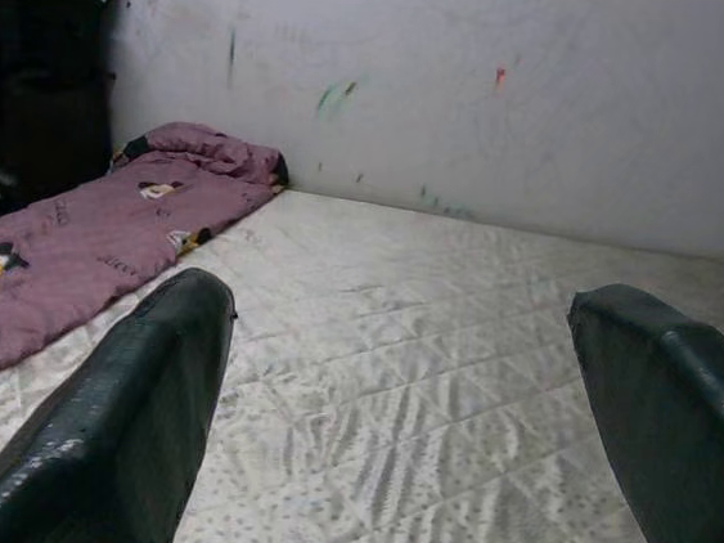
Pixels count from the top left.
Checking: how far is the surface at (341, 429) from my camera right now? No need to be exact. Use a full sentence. The surface at (341, 429) appears at a camera distance of 66 cm.
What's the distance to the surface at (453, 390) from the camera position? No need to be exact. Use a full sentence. The surface at (453, 390) has a depth from the camera of 75 cm.
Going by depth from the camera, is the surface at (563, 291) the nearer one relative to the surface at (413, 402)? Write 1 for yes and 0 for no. 0
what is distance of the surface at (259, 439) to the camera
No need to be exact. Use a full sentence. The surface at (259, 439) appears at a camera distance of 63 cm.
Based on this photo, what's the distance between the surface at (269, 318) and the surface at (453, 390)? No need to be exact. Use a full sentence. Measured in 3D, the distance from the surface at (269, 318) to the surface at (453, 390) is 33 cm.
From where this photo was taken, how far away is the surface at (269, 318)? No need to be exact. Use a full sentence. Along the camera's viewing axis, the surface at (269, 318) is 88 cm out.
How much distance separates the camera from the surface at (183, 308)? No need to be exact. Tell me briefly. The depth at the surface at (183, 308) is 8 cm.
